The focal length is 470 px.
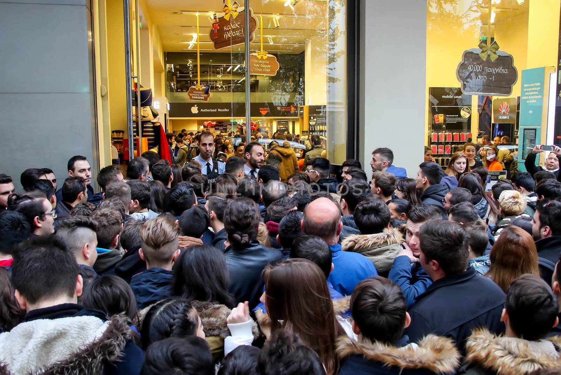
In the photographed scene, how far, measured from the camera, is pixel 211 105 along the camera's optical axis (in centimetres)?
1598

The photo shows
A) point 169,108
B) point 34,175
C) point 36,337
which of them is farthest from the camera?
point 169,108

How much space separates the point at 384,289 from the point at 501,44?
7924 mm

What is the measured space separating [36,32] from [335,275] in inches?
228

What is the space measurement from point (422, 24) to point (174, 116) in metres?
15.0

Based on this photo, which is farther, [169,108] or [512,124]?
[169,108]

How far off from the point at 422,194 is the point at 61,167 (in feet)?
16.0

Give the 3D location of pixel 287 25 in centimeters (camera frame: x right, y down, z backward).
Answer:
(12, -296, -851)

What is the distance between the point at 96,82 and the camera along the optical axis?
7258mm

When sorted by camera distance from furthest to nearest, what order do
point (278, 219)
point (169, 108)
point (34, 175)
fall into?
point (169, 108) → point (34, 175) → point (278, 219)

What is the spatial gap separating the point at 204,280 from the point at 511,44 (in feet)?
26.8

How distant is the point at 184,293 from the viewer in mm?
2471

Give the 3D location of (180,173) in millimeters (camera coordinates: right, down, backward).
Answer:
(-1277, -179, -5957)

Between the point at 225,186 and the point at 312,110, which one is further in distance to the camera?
the point at 312,110

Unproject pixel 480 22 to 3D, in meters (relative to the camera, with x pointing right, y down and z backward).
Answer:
(3.56, -2.94, -8.31)

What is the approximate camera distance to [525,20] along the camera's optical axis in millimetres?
8641

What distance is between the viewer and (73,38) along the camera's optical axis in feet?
21.4

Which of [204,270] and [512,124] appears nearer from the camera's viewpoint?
[204,270]

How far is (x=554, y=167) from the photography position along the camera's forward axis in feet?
23.6

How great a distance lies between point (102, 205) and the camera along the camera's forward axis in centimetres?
392

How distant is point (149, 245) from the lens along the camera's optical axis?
2834 mm

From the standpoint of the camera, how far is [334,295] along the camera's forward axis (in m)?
2.57

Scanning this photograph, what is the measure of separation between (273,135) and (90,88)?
3238 mm
